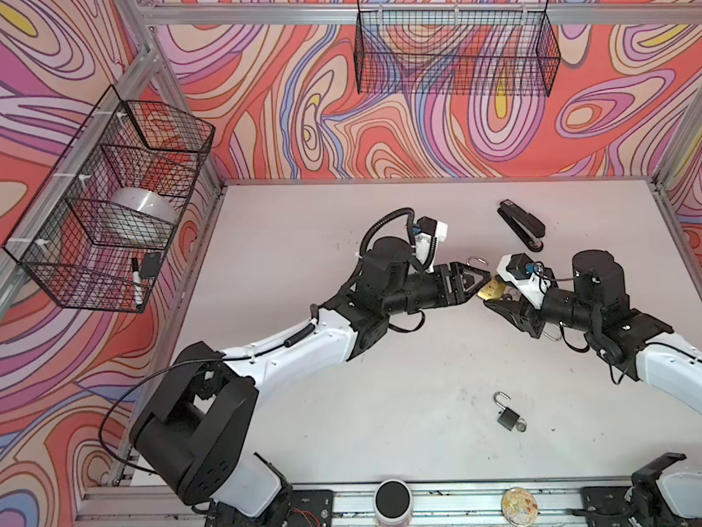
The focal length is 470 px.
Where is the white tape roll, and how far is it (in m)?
(144, 216), 0.707 m
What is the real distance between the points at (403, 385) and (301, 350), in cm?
40.3
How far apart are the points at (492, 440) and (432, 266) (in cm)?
34.7
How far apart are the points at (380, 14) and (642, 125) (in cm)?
71.4
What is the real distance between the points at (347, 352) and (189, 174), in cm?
43.8
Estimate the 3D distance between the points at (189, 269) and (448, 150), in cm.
69.8
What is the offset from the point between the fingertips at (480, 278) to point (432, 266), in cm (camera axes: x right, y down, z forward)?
-8.4, -2.5, -6.5
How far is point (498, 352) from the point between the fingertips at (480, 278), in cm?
22.1
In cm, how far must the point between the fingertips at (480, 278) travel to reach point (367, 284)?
22.5
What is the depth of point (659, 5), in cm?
94.7
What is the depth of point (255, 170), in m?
1.250
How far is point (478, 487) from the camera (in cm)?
78.1
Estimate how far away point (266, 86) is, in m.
1.070
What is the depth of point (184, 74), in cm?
102.9
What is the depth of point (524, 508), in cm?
75.0
